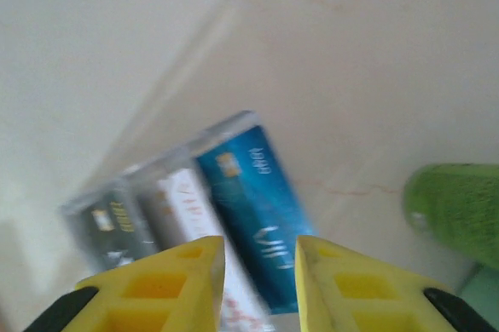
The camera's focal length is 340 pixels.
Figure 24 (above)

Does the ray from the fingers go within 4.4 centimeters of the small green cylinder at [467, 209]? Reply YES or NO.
NO
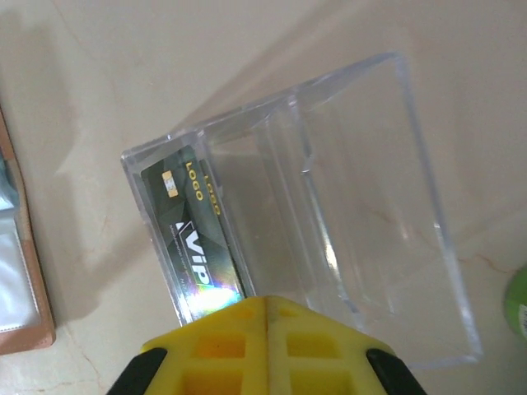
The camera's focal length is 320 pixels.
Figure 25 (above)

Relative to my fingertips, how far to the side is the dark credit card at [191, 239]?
Left by 3.0 centimeters
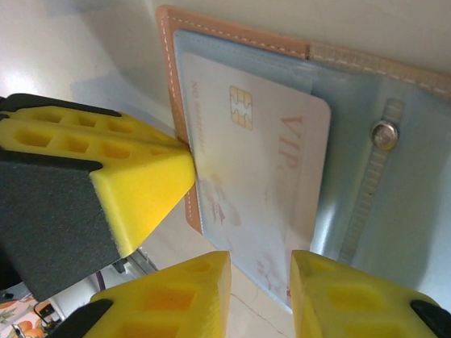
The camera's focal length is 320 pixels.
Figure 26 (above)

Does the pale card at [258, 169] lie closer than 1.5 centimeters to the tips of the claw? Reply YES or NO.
NO
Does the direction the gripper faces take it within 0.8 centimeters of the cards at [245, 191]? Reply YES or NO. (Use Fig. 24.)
NO
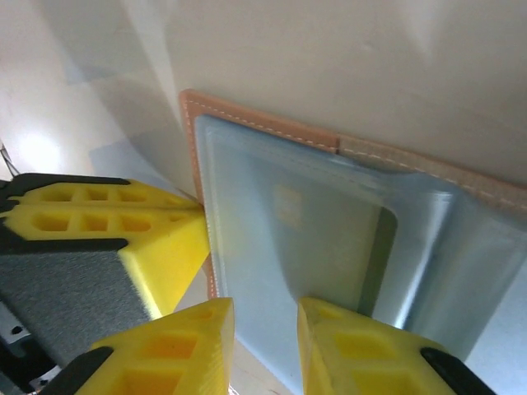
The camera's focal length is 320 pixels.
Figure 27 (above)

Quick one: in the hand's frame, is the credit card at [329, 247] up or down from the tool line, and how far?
Up by 2.7 centimeters
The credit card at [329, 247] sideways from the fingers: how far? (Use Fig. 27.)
Right by 1.5 centimeters
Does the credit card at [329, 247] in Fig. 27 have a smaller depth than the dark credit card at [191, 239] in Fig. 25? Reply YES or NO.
YES
